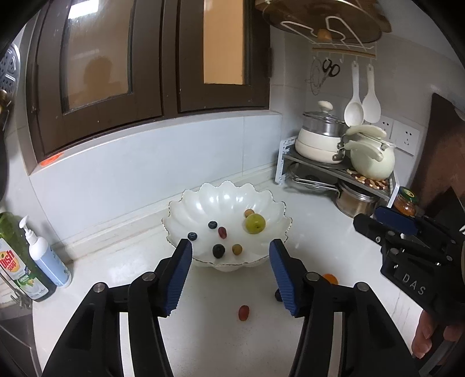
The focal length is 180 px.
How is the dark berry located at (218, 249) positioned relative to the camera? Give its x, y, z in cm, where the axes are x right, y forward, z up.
(-2.5, 35.5, -10.8)
